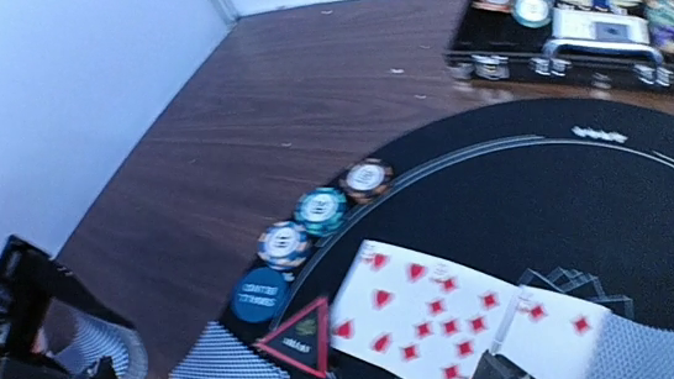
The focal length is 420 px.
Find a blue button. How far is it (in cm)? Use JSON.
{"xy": [259, 294], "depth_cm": 31.8}
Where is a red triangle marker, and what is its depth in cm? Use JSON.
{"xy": [299, 341], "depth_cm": 27.0}
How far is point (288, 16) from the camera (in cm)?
64.4
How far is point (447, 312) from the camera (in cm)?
24.6
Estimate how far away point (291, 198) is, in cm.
38.1
